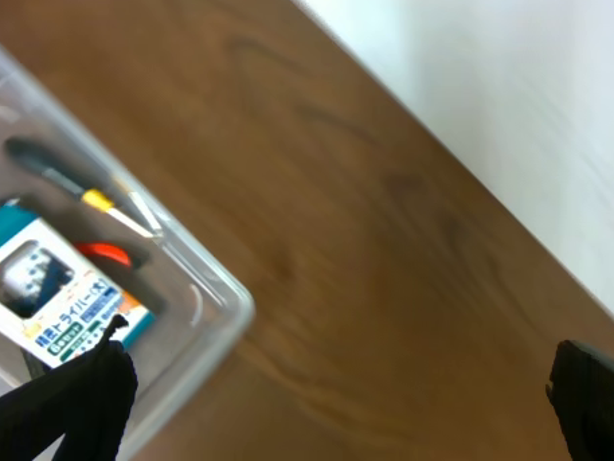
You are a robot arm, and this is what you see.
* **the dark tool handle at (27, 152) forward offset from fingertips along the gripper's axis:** 29.4 cm
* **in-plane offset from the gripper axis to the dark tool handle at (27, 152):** left: 27.5 cm, down: 3.4 cm
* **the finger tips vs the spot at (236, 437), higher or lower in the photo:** higher
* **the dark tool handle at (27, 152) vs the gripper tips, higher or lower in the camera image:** higher
